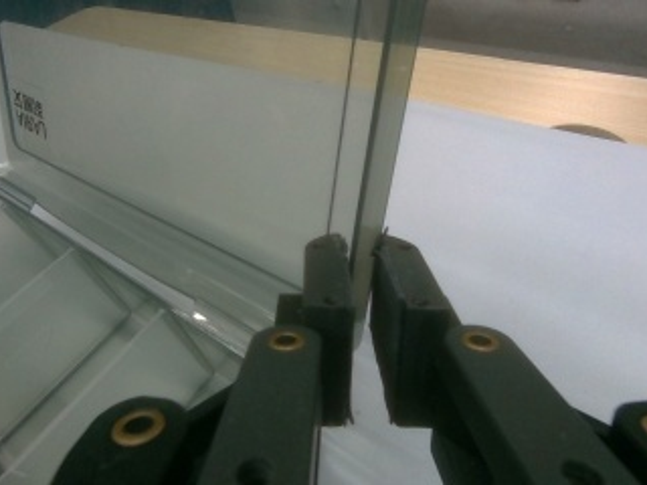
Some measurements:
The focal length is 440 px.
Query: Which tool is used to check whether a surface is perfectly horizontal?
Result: A spirit level
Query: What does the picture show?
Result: It shows a black robotic gripper at the edge of the raised clear lid of a compartmented plastic box.
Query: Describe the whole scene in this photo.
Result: A dark two-fingered gripper has its fingertips on either side of the edge of a clear plastic lid. The lid belongs to a transparent box with divided compartments, seen at the lower left. Behind and beside it are a white surface and a strip of light wood.
Query: Tell me if point (524, 23) is nearer to the camera than 0.78 metres. (Y/N)
Result: N.
Query: Who is nearer to the camera, point (445, 360) or point (239, 257)?
Result: Point (445, 360).
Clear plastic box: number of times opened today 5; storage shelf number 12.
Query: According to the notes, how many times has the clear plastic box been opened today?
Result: The clear plastic box has been opened 5 times today.
